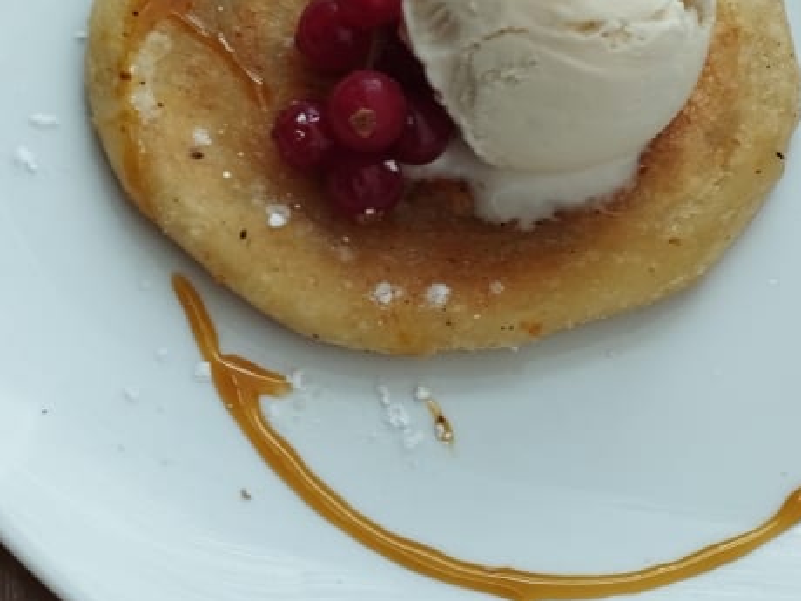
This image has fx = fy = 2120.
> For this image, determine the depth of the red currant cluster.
38.9 cm
